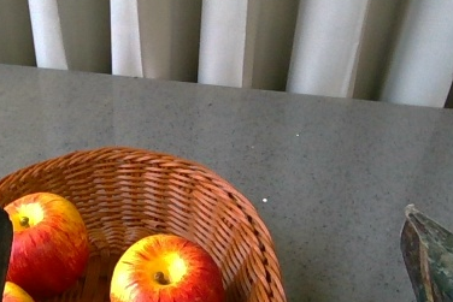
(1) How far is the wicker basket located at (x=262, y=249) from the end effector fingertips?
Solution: 239 millimeters
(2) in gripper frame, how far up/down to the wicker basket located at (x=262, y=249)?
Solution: down 166 millimeters
